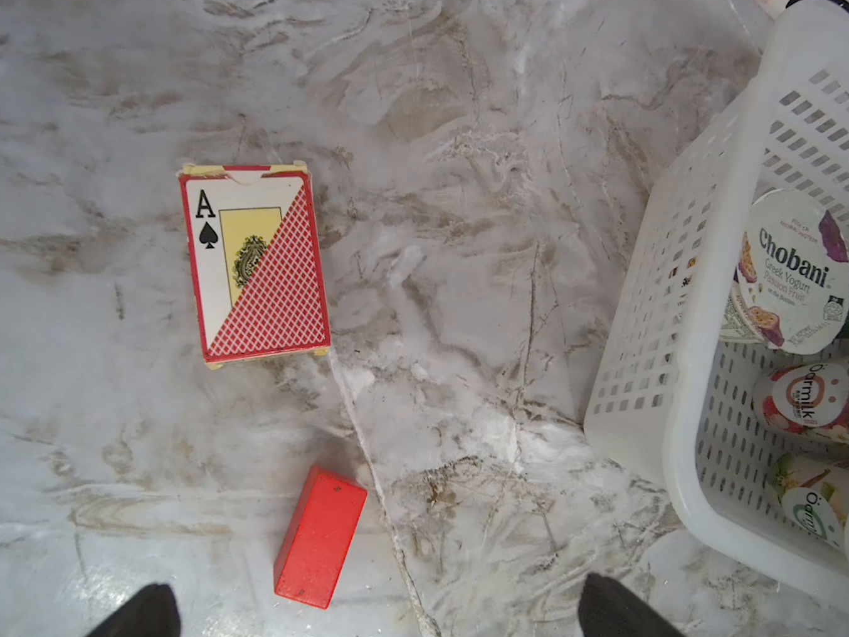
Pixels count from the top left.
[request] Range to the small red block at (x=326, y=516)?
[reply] 20.7 centimeters
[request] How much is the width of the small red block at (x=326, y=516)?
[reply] 3.1 centimeters
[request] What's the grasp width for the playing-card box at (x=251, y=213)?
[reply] 6.3 centimeters
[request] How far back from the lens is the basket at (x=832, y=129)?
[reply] 23.2 centimeters
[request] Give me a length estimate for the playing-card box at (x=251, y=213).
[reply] 9.2 centimeters
